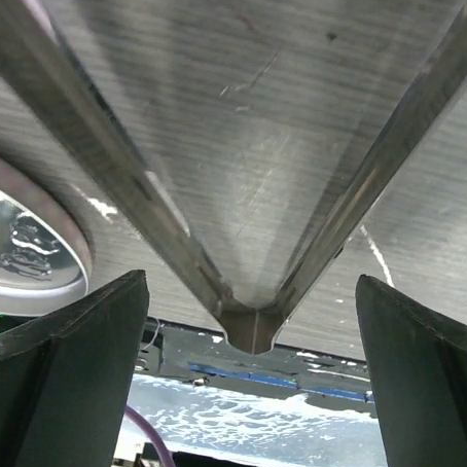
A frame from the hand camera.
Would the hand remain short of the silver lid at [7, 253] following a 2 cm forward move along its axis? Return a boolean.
True

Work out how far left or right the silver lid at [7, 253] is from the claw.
Left: 11.7 cm

